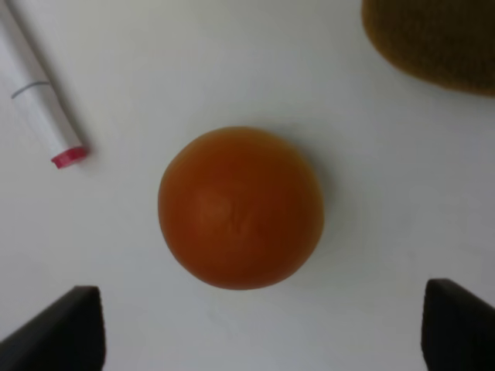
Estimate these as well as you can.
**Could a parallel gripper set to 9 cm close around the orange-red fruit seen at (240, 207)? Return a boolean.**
true

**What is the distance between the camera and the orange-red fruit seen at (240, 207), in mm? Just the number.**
160

